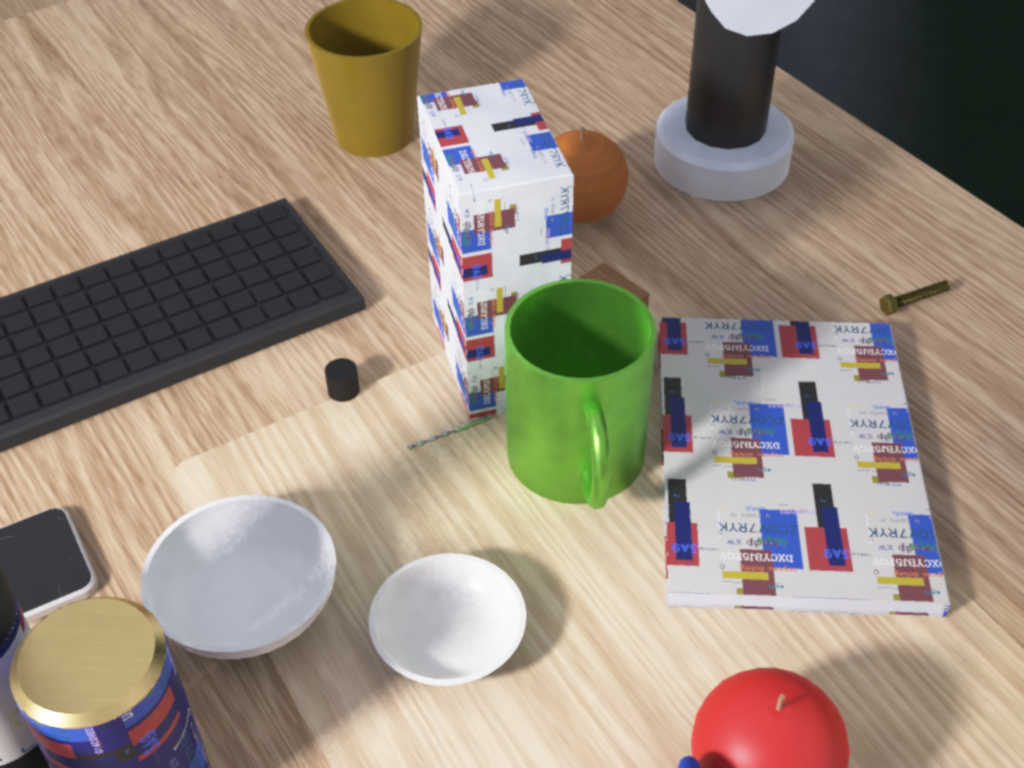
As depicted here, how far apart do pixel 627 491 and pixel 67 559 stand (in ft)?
1.06

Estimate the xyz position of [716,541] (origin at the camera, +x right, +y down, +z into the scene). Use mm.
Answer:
(115, 88, 741)

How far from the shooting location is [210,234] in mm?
939

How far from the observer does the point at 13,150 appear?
1.04m

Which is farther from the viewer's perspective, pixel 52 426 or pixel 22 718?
pixel 52 426

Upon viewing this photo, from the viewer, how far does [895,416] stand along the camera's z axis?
31.76 inches

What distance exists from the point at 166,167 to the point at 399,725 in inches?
20.74

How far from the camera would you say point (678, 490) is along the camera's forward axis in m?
0.77

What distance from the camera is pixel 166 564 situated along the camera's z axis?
728 millimetres

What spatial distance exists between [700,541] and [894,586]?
0.11 m

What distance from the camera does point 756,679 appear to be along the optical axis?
2.036ft

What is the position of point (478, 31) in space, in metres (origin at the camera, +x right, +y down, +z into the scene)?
(-0.029, -0.308, 1.156)

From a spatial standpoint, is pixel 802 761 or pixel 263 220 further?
pixel 263 220

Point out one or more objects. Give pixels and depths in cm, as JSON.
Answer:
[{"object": "bowl", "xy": [447, 619], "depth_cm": 71.8}]

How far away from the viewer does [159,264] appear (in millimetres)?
912

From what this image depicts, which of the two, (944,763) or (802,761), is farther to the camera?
(944,763)

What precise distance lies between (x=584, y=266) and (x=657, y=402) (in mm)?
140

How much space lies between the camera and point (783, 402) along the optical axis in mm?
816
